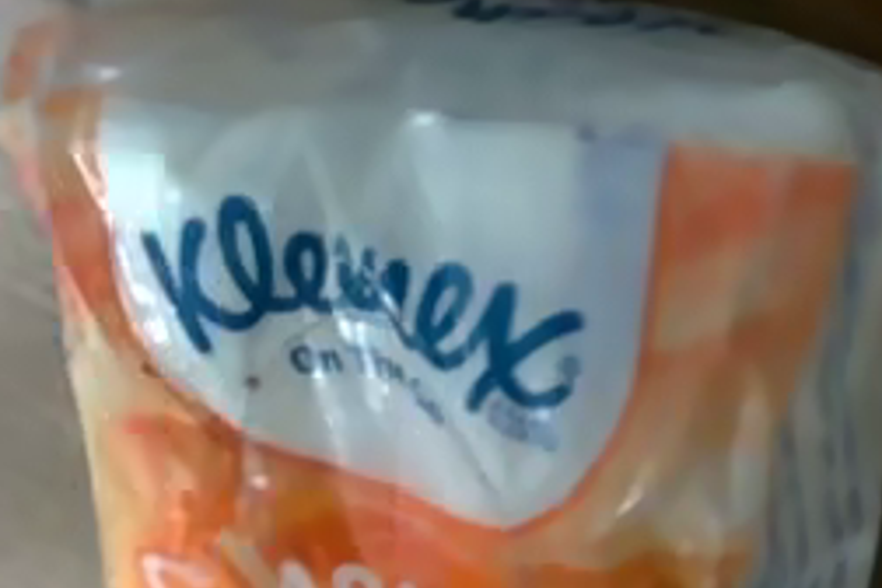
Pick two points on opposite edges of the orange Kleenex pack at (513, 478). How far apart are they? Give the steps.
True size ≈ 5.6 cm
Edges: (83, 418), (876, 530)
Size in pixels = √((876 − 83)² + (530 − 418)²) = 801 px
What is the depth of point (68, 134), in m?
0.07
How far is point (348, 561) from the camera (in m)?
0.07
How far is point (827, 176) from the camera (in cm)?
6.1
